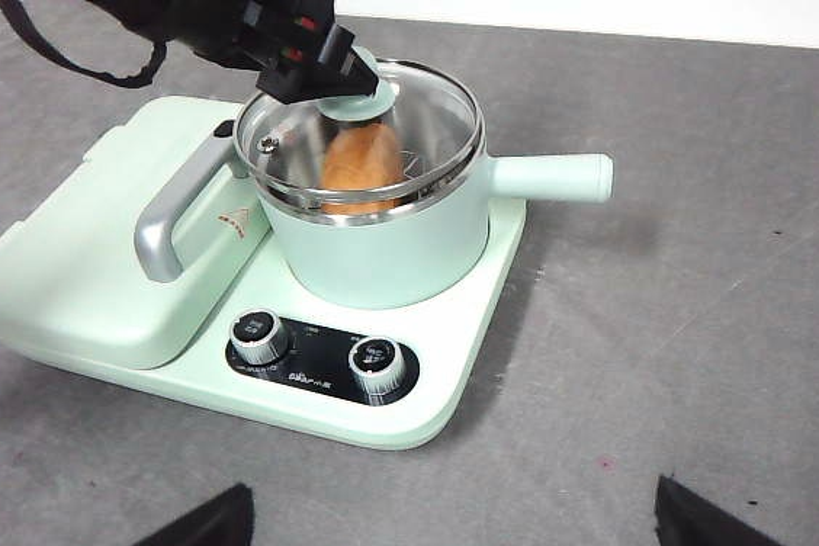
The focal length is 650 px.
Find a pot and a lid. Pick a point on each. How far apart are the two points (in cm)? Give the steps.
Pot: pixel (394, 254), depth ≈ 41.0 cm
Lid: pixel (320, 163), depth ≈ 43.2 cm
Gap across the image ≈ 8.1 cm
Depth gap = 43.2 - 41.0 = 2.2 cm
Total distance = √(gap across the image² + depth gap²) = √(8.1² + 2.2²) = 8.4 cm
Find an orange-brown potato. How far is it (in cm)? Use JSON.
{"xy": [362, 156], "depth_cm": 41.4}
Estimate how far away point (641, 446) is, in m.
0.433
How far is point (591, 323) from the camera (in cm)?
49.8
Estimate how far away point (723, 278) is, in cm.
51.4
